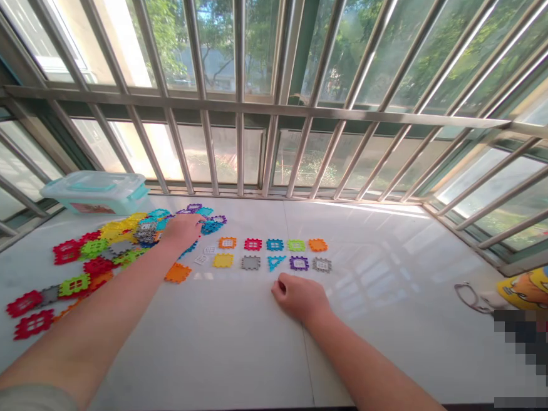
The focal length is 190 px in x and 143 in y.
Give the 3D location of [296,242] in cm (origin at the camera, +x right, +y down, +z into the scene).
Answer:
(6.9, 15.2, 61.3)

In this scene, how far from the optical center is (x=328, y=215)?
0.933 metres

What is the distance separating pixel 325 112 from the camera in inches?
21.37

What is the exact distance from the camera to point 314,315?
1.296ft

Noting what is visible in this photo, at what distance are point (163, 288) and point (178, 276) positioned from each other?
44 millimetres

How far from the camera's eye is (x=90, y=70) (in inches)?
54.42

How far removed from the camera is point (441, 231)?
0.820m

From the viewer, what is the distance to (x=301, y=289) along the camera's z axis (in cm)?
42.6

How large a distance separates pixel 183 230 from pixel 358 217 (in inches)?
31.00

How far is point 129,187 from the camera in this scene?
614 millimetres

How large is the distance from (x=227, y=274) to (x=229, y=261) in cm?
4.7

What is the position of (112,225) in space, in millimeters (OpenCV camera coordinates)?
(-508, 85, 590)

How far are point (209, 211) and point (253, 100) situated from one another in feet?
1.617

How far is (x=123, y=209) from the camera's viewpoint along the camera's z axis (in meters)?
0.616

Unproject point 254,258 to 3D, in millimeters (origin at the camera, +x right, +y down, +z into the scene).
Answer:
(-57, 199, 549)

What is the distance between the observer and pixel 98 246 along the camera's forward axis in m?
0.521
